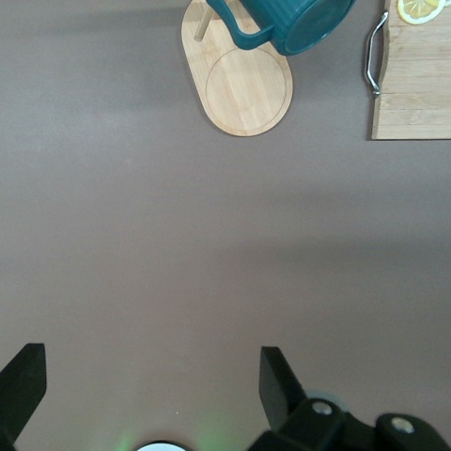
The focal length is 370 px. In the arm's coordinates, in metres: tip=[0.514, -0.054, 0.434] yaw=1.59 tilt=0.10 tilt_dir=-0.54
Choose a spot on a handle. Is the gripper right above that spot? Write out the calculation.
Handle: at (245, 41)
Going straight down, the gripper lands at: (184, 220)
Gap right in the picture ≈ 0.063 m
Gap up in the picture ≈ 0.189 m
Picture right, in the arm's axes = (cos(yaw), sin(yaw)) = (cos(1.59), sin(1.59)) = (-0.019, 1.000)
Picture up, in the arm's axes = (-sin(yaw), cos(yaw)) = (-1.000, -0.019)
Move = gap right * picture right + gap up * picture up = 0.063 * (-0.019, 1.000) + 0.189 * (-1.000, -0.019) = (-0.190, 0.059) m
Goal = tip + move = (0.514, -0.054) + (-0.190, 0.059) = (0.324, 0.005) m
Length of the move = sqrt((-0.190)^2 + 0.059^2) = 0.199 m
Lined up (within 0.02 m)? 0.199 >= 0.02, so no
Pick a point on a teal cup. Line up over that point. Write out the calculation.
Teal cup: at (291, 23)
Going straight down, the gripper lands at: (184, 220)
Gap right in the picture ≈ 0.096 m
Gap up in the picture ≈ 0.196 m
Picture right, in the arm's axes = (cos(yaw), sin(yaw)) = (cos(1.59), sin(1.59)) = (-0.019, 1.000)
Picture up, in the arm's axes = (-sin(yaw), cos(yaw)) = (-1.000, -0.019)
Move = gap right * picture right + gap up * picture up = 0.096 * (-0.019, 1.000) + 0.196 * (-1.000, -0.019) = (-0.198, 0.092) m
Goal = tip + move = (0.514, -0.054) + (-0.198, 0.092) = (0.316, 0.038) m
Length of the move = sqrt((-0.198)^2 + 0.092^2) = 0.218 m
Lined up before moving (within 0.02 m)? 0.218 >= 0.02, so no
